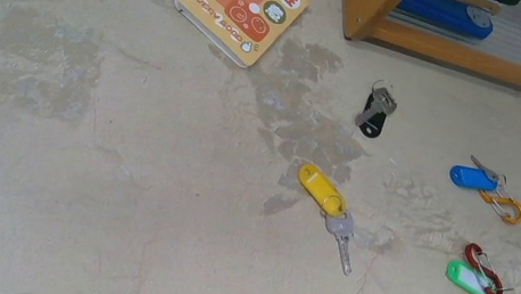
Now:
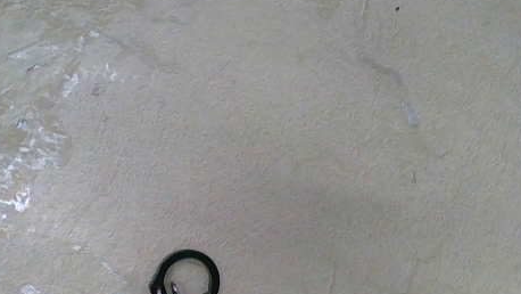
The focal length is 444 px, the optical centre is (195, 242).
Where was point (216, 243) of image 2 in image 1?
[29, 249]
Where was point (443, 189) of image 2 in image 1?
[151, 205]
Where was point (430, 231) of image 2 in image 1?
[149, 228]
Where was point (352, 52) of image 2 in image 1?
[90, 144]
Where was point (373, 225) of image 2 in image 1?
[117, 228]
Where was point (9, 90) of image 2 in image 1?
out of view
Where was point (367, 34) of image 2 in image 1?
[97, 135]
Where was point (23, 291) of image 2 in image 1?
out of view
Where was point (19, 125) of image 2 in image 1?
out of view
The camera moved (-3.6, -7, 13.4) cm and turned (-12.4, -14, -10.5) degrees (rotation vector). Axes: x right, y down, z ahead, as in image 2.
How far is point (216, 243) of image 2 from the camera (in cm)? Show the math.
Same point in image 1: (29, 249)
Lens distortion: small
With the camera's turn undone = (29, 249) rotated by (12.4, 14, 10.5) degrees = (152, 134)
Disparity in y = 134 - 243 = -109 px
Pixels from centre = 134 - 242 = -108 px
Depth = (focal length · move down - pixels from centre · move ahead) / disparity = (444 · (-7) - (-108) · 13.4) / (-109) = (-3108 - (-1447.2)) / (-109) = -1660.8 / (-109) = 15.2 cm
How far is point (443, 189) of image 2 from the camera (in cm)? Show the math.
Same point in image 1: (151, 205)
Lens distortion: small
With the camera's turn undone = (151, 205) rotated by (12.4, 14, 10.5) degrees = (278, 107)
Disparity in x = 278 - 443 = -165 px
Pixels from centre = 278 - 195 = 83 px
Depth = (focal length · move right - pixels from centre · move ahead) / disparity = (444 · (-3.6) - 83 · 13.4) / (-165) = (-1598.4 - 1112.2) / (-165) = -2710.6 / (-165) = 16.4 cm
